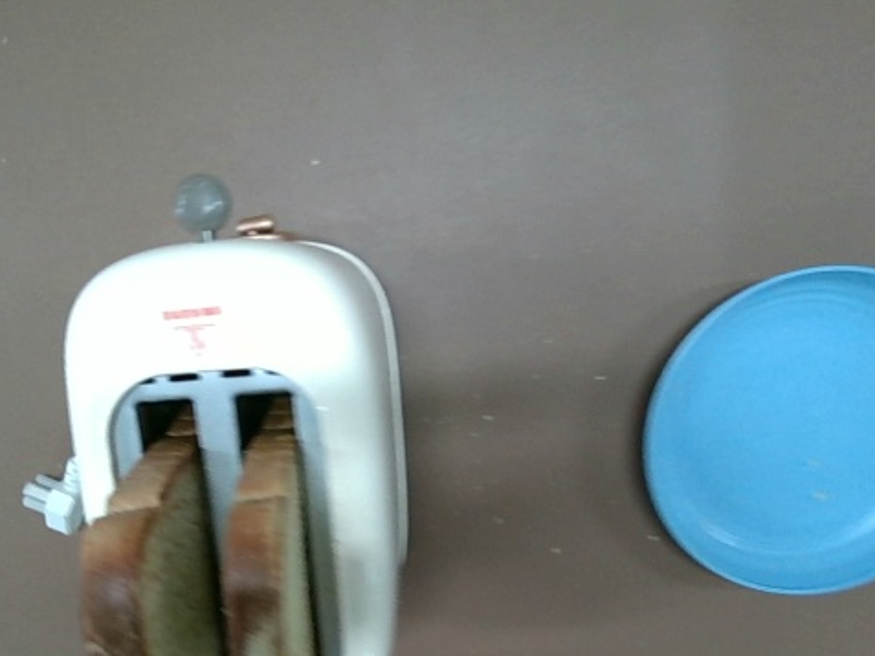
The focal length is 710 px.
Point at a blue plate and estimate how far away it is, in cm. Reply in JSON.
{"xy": [798, 444], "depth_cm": 43.0}
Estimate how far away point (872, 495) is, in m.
0.433
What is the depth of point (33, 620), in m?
0.486
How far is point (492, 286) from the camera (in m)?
0.426
